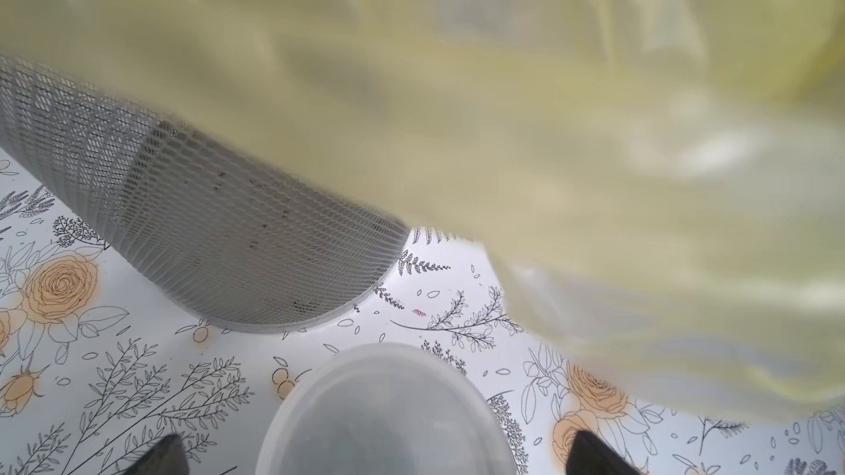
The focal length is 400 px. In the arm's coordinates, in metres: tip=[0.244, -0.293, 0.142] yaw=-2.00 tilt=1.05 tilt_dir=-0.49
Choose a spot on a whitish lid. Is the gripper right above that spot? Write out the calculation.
Whitish lid: pixel (385, 461)
Spot straight below the gripper: (369, 452)
Offset right in the image ≈ 0.004 m
Offset up in the image ≈ -0.002 m
Image right, in the arm's axes = (cos(yaw), sin(yaw)) = (cos(-2.00), sin(-2.00)) = (-0.416, -0.909)
Image up, in the arm's axes = (-sin(yaw), cos(yaw)) = (0.909, -0.416)
Move = offset right × image right + offset up × image up = 0.004 × (-0.416, -0.909) + (-0.002) × (0.909, -0.416) = (-0.003, -0.003) m
Goal = tip + move = (0.244, -0.293) + (-0.003, -0.003) = (0.241, -0.296) m
Length of the move = √((-0.003)² + (-0.003)²) = 0.004 m
Lined up (within 0.02 m)? 0.004 < 0.02, so yes
